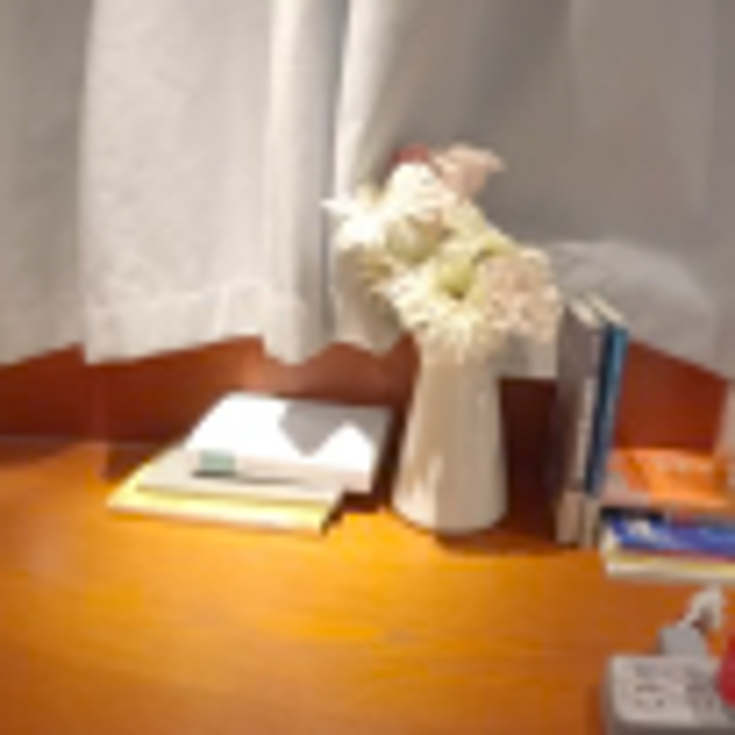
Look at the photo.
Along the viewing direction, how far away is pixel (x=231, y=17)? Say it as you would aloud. twenty-seven inches
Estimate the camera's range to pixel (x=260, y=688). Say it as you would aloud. seventeen inches
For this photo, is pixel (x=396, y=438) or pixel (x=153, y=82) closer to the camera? pixel (x=153, y=82)
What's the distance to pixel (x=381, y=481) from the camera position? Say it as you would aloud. thirty inches
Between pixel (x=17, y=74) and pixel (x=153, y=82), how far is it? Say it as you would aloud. nine inches
